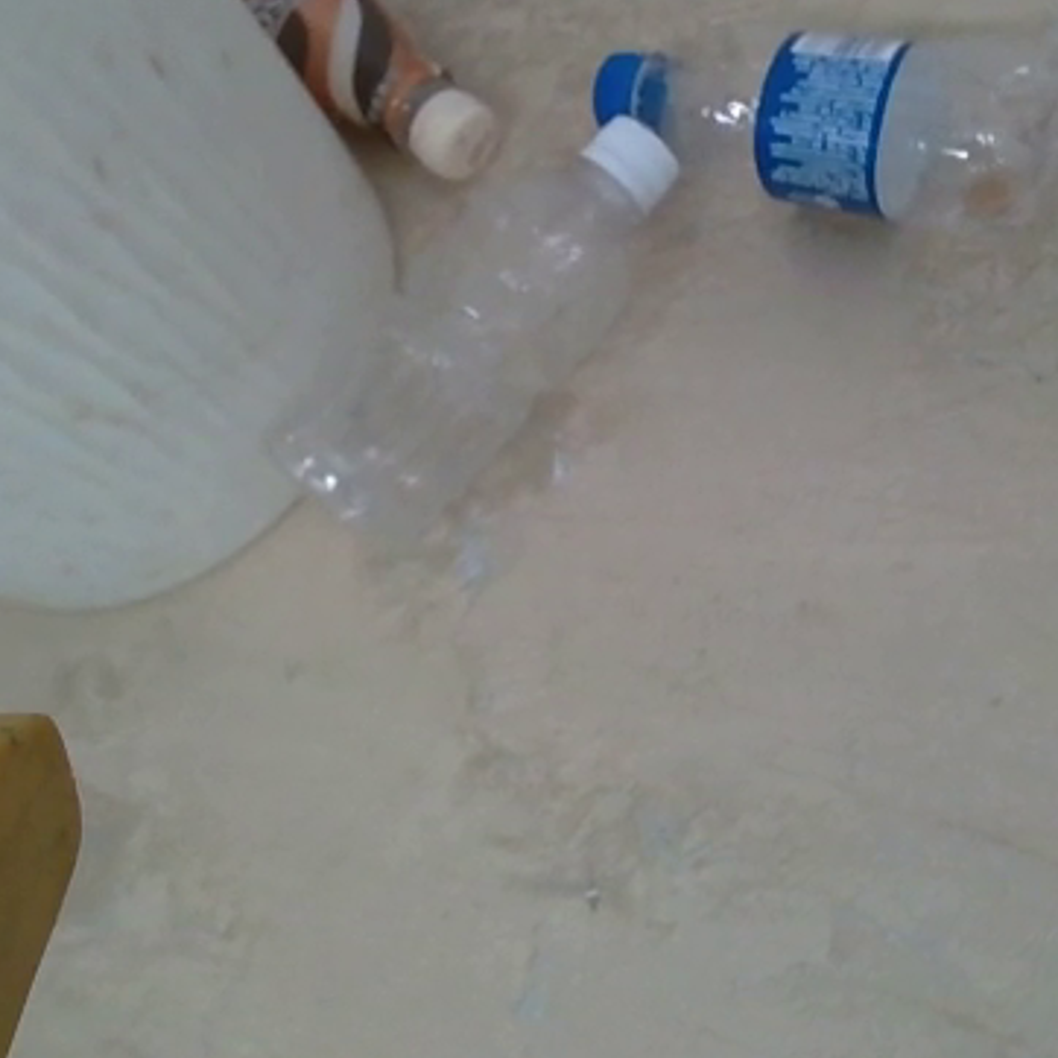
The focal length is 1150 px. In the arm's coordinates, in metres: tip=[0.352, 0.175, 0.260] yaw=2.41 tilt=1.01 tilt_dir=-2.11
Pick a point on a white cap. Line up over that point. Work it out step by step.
White cap: at (626, 147)
Where the gripper would land: (917, 930)
Gap right in the picture ≈ -0.066 m
Gap up in the picture ≈ 0.234 m
Picture right, in the arm's axes = (cos(yaw), sin(yaw)) = (cos(2.41), sin(2.41)) = (-0.744, 0.668)
Picture up, in the arm's axes = (-sin(yaw), cos(yaw)) = (-0.668, -0.744)
Move = gap right × picture right + gap up × picture up = -0.066 × (-0.744, 0.668) + 0.234 × (-0.668, -0.744) = (-0.107, -0.218) m
Goal = tip + move = (0.352, 0.175) + (-0.107, -0.218) = (0.245, -0.043) m
Distance to move = √((-0.107)² + (-0.218)²) = 0.243 m
Already lined up (within 0.02 m)? 0.243 ≥ 0.02, so no
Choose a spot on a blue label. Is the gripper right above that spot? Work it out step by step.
Blue label: at (828, 86)
Where the gripper would land: (917, 930)
Gap right in the picture ≈ 0.003 m
Gap up in the picture ≈ 0.231 m
Picture right, in the arm's axes = (cos(yaw), sin(yaw)) = (cos(2.41), sin(2.41)) = (-0.744, 0.668)
Picture up, in the arm's axes = (-sin(yaw), cos(yaw)) = (-0.668, -0.744)
Move = gap right × picture right + gap up × picture up = 0.003 × (-0.744, 0.668) + 0.231 × (-0.668, -0.744) = (-0.157, -0.170) m
Goal = tip + move = (0.352, 0.175) + (-0.157, -0.170) = (0.195, 0.005) m
Distance to move = √((-0.157)² + (-0.170)²) = 0.231 m
Lined up (within 0.02 m)? 0.231 ≥ 0.02, so no
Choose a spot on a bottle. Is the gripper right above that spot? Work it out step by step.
Bottle: at (521, 290)
Where the gripper would land: (917, 930)
Gap right in the picture ≈ -0.100 m
Gap up in the picture ≈ 0.183 m
Picture right, in the arm's axes = (cos(yaw), sin(yaw)) = (cos(2.41), sin(2.41)) = (-0.744, 0.668)
Picture up, in the arm's axes = (-sin(yaw), cos(yaw)) = (-0.668, -0.744)
Move = gap right × picture right + gap up × picture up = -0.100 × (-0.744, 0.668) + 0.183 × (-0.668, -0.744) = (-0.048, -0.203) m
Goal = tip + move = (0.352, 0.175) + (-0.048, -0.203) = (0.304, -0.028) m
Distance to move = √((-0.048)² + (-0.203)²) = 0.209 m
Lined up (within 0.02 m)? 0.209 ≥ 0.02, so no
